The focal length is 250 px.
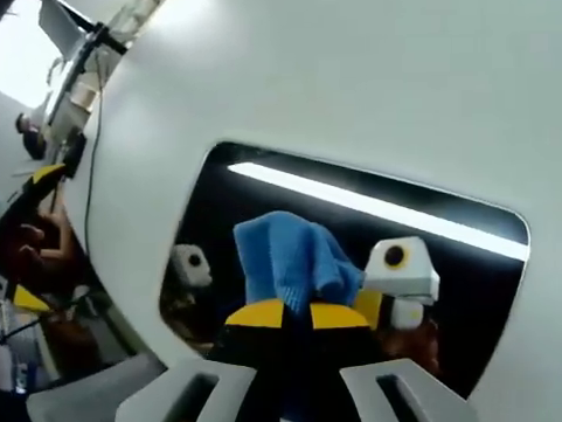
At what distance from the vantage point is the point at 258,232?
12.3 centimetres

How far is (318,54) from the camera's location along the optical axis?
0.167m

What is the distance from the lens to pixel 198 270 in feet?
0.563

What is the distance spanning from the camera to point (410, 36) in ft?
0.441

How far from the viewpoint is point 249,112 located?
185 mm

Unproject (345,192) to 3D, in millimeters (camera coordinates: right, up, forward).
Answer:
(36, 10, 135)

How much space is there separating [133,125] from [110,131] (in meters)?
0.094

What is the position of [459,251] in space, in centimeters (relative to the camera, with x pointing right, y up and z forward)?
(9.1, -2.3, 10.1)

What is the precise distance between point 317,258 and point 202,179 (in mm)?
118

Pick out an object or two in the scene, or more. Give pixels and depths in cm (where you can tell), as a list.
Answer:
- dark rectangular mirror (249, 209)
- blue cleaning cloth (284, 260): 11.1 cm

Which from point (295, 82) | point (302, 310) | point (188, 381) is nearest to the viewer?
point (188, 381)

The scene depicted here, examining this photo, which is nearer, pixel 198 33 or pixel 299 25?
pixel 299 25

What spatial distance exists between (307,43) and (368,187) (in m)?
0.139

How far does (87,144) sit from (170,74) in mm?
283

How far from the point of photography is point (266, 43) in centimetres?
19.6

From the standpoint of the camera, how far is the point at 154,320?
192 millimetres

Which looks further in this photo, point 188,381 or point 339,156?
point 339,156

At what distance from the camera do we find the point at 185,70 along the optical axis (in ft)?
0.818
